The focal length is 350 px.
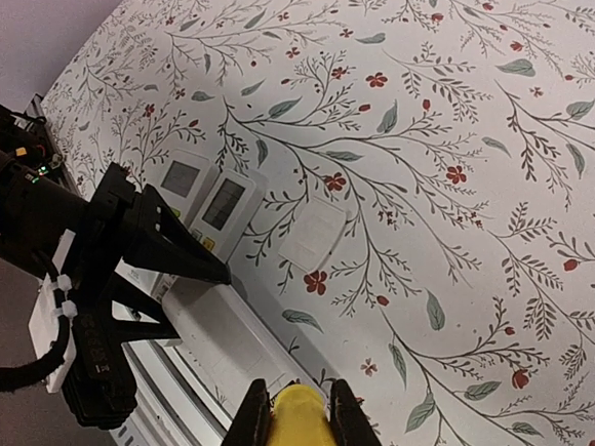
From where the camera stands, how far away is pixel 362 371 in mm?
212

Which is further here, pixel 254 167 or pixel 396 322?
pixel 254 167

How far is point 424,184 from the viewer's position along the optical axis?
23.1 centimetres

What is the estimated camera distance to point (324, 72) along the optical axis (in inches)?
11.38

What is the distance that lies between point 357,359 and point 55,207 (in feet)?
0.67

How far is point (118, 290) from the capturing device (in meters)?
0.23

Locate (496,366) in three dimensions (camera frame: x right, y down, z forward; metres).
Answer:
(0.123, 0.090, 0.182)

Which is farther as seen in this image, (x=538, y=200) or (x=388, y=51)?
(x=388, y=51)

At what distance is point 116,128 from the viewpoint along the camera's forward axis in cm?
37.9

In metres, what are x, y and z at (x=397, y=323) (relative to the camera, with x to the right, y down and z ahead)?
(0.064, 0.065, 0.213)

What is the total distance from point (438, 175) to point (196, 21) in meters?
0.36

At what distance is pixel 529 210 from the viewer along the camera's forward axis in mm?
199

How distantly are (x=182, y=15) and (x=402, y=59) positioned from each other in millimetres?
323

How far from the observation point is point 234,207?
0.912ft

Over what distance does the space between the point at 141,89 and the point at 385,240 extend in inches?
13.61

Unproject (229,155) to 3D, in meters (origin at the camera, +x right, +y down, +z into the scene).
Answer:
(-0.060, -0.059, 0.299)

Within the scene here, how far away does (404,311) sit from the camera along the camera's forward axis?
0.21 metres

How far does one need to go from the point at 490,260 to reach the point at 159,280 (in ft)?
0.81

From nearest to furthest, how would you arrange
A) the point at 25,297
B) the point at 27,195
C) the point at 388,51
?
the point at 27,195 → the point at 388,51 → the point at 25,297

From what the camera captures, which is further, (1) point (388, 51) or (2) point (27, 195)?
(1) point (388, 51)

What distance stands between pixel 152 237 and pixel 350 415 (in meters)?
0.14

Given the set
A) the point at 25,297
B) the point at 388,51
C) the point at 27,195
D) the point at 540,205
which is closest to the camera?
the point at 27,195

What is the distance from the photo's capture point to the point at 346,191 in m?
0.25
